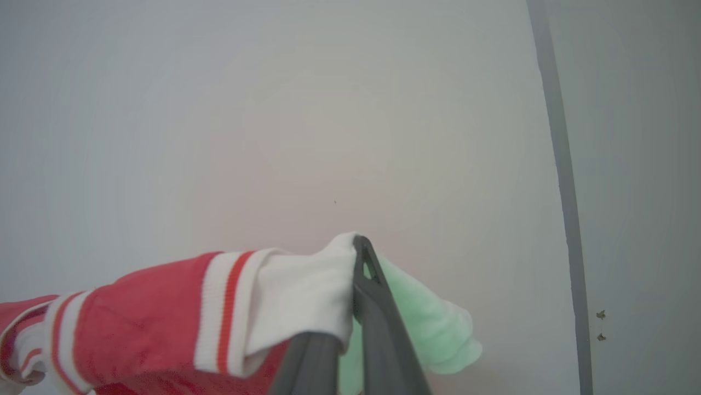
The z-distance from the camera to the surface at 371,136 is 325 millimeters.
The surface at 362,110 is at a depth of 320 millimeters.
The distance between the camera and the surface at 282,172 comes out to 339 millimeters.
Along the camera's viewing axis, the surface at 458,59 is 301 millimeters out.
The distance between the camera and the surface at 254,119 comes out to 330 millimeters.
